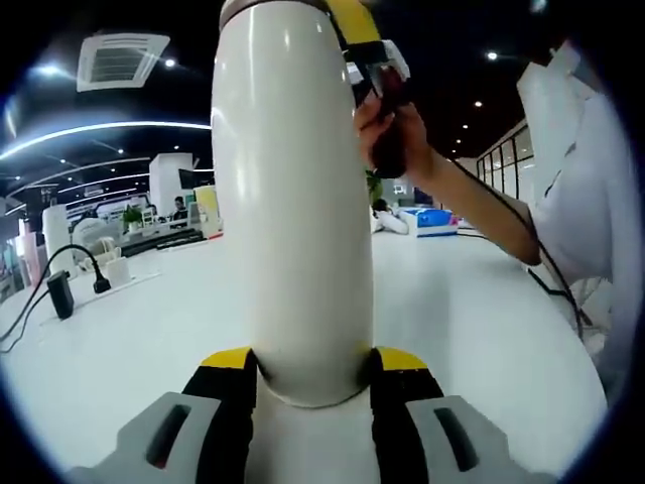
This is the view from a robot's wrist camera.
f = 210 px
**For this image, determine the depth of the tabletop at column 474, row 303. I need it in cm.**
I'd say 15.1 cm.

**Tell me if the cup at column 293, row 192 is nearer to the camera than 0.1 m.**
yes

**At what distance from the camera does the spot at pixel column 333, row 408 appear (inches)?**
It's 3.2 in away.

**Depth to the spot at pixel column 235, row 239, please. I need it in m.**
It's roughly 0.077 m from the lens.

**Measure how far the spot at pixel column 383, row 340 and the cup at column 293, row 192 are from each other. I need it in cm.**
That's roughly 11.5 cm.

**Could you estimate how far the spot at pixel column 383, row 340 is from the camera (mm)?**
132 mm or so.

